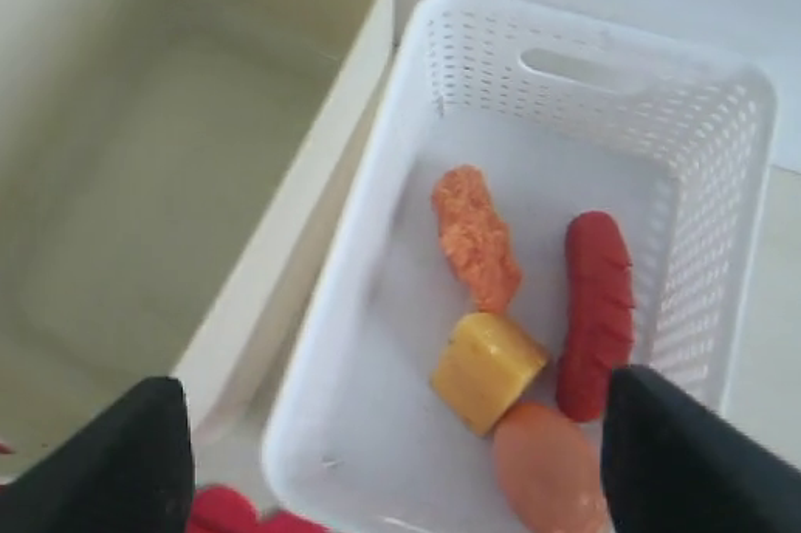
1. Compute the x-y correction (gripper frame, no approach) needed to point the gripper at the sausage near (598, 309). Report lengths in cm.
Right: 9.5 cm, down: 8.3 cm
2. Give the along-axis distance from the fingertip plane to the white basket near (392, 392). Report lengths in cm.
19.7 cm
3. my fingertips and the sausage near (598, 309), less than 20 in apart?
Yep
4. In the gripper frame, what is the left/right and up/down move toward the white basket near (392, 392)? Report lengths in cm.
Right: 0.4 cm, down: 12.4 cm
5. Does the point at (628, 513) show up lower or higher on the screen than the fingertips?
Lower
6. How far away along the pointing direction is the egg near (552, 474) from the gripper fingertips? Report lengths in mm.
149 mm
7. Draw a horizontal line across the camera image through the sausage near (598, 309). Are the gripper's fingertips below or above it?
Below
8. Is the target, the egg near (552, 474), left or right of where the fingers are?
Right
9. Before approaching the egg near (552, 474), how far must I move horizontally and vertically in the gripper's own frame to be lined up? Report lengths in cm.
Right: 6.6 cm, down: 13.1 cm
